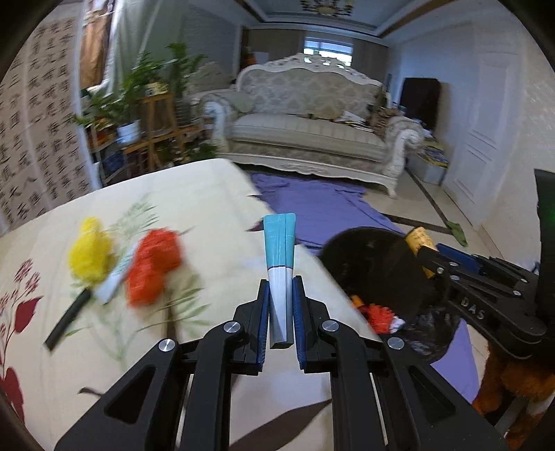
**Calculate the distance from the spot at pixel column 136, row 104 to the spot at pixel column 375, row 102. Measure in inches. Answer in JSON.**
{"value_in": 81.4}

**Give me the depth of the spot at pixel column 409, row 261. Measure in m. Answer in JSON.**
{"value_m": 0.376}

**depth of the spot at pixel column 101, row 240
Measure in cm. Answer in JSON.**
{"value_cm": 18.0}

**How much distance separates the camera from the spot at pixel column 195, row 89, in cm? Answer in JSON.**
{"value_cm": 243.2}

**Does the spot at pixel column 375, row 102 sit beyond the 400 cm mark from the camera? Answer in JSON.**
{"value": false}

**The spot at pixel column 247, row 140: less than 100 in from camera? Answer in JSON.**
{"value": true}

